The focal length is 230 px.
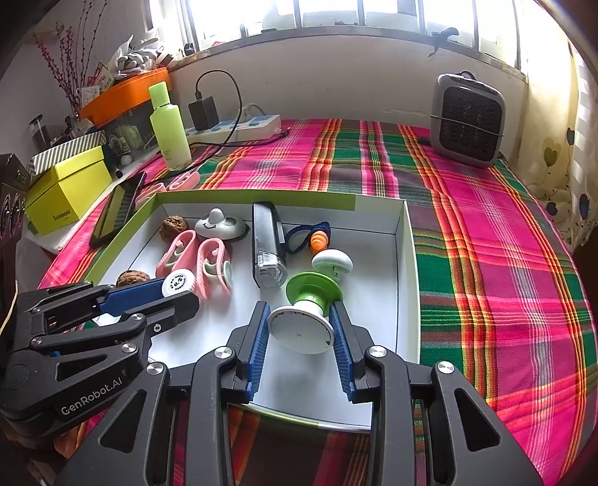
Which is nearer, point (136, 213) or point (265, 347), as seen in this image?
point (265, 347)

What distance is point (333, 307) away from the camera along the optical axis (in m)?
0.113

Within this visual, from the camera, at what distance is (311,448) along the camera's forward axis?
86mm

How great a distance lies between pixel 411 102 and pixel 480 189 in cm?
31.6

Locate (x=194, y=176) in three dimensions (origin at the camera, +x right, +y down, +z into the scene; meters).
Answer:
(-0.133, -0.097, 0.268)

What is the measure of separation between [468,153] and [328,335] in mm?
327

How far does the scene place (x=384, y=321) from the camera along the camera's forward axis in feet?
0.424

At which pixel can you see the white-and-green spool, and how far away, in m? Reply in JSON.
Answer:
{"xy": [305, 312], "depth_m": 0.099}

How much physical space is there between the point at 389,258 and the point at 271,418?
132 mm

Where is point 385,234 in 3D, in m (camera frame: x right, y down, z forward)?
(0.072, -0.014, 0.177)

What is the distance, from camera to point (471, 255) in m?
0.151

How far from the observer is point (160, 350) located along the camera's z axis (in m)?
0.128

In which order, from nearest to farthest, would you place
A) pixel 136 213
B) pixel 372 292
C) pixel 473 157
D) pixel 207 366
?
1. pixel 207 366
2. pixel 372 292
3. pixel 136 213
4. pixel 473 157

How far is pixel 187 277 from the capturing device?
0.145 m

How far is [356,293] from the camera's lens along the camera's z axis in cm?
14.5

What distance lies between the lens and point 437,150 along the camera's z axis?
0.902ft

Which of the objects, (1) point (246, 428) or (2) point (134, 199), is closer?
(1) point (246, 428)

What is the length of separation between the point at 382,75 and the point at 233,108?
37.4cm
